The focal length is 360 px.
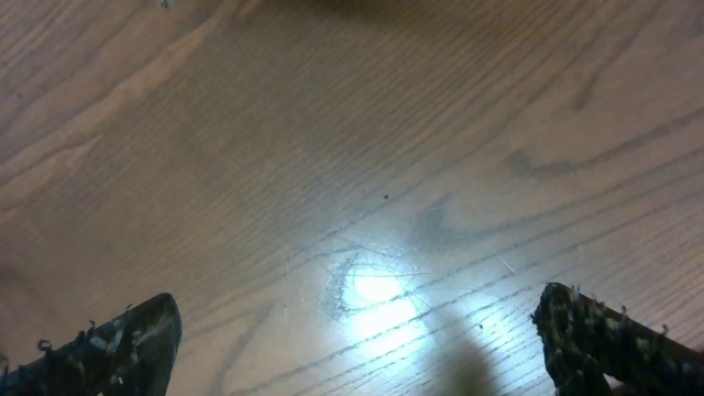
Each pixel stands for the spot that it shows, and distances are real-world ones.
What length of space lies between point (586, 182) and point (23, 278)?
1.484ft

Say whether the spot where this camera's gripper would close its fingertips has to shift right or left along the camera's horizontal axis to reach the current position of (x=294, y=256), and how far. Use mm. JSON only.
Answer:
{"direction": "left", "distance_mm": 41}

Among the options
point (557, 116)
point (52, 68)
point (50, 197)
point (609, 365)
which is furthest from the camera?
point (50, 197)

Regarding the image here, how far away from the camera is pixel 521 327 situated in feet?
0.870

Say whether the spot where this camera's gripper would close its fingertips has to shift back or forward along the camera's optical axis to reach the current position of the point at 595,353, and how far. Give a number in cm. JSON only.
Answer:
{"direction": "back", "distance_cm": 2.5}

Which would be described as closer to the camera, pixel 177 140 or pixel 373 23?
pixel 373 23

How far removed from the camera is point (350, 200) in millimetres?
259

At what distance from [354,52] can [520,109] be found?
4.56 inches

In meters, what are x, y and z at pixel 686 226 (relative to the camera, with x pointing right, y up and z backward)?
(0.227, -0.020, -0.237)

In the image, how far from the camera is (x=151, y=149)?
10.53 inches

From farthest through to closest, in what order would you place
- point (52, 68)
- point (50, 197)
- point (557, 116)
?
1. point (50, 197)
2. point (52, 68)
3. point (557, 116)

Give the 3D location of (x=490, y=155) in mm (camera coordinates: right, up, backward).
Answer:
(96, 28, -242)

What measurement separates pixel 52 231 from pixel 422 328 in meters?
0.311

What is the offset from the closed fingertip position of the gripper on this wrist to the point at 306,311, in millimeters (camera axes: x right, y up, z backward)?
(-33, -57, -187)

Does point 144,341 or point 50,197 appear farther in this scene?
point 50,197

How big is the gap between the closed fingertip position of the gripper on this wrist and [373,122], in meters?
0.175

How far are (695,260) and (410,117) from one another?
217 millimetres

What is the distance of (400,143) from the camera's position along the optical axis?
0.247 meters

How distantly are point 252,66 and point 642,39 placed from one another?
24.9 cm

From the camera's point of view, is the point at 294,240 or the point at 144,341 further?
the point at 294,240

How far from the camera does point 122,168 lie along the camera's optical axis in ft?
0.897

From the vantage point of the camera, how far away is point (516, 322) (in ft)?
0.868

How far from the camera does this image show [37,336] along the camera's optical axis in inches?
12.44

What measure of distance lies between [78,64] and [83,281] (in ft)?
0.575

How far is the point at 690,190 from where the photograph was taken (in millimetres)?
232

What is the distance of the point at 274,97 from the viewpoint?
0.819 ft

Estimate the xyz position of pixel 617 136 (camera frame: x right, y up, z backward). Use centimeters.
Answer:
(17.5, 3.9, -23.0)
